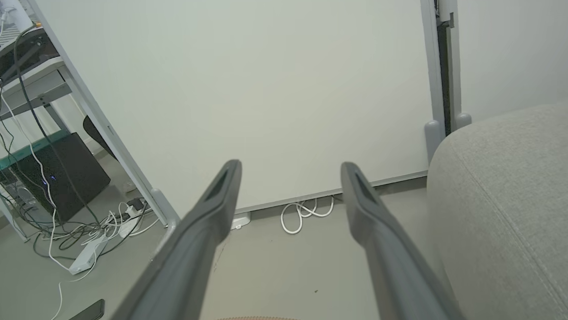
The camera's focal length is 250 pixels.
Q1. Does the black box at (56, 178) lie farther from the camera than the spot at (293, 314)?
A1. Yes

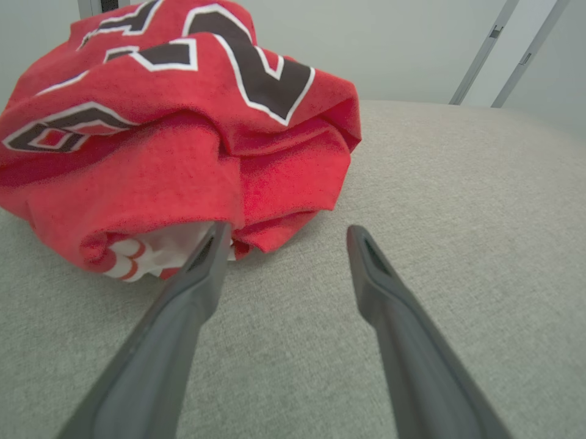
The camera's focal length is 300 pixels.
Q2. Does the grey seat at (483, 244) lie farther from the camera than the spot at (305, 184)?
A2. Yes

